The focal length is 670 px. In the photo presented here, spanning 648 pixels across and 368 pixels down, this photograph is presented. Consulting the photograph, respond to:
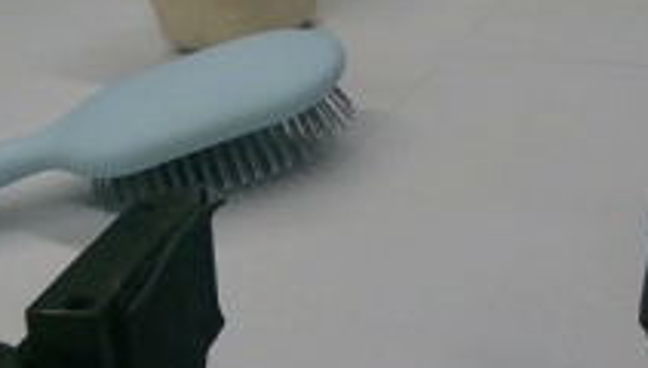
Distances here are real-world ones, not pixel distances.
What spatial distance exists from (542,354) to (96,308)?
0.133m

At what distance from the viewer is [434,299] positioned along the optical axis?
0.642 ft

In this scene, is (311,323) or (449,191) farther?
(449,191)

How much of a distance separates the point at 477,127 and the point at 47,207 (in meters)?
0.181

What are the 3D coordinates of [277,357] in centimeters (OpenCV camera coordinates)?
(-1.3, 4.9, 18.7)

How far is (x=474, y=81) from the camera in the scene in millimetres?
319

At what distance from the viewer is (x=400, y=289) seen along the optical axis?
7.95 inches

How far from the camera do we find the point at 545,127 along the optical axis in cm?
27.0

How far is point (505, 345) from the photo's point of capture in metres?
0.175

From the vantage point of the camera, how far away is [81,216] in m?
0.272

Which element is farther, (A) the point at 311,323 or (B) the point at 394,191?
(B) the point at 394,191

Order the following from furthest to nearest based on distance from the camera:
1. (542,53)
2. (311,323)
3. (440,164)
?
(542,53) > (440,164) > (311,323)

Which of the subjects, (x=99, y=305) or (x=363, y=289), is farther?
(x=363, y=289)

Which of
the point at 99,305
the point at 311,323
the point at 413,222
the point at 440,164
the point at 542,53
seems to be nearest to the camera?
the point at 99,305

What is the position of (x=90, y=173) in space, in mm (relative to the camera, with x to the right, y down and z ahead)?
(-82, -4, 245)

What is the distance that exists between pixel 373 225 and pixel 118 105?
0.355ft

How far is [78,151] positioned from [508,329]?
0.162 meters

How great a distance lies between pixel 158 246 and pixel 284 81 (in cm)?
16.8

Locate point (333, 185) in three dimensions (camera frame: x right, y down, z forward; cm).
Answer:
(0.4, 0.1, 25.9)

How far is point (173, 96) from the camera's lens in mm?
254

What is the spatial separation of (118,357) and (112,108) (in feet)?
0.661

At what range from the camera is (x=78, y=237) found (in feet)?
0.849

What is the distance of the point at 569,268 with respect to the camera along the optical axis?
19.6cm
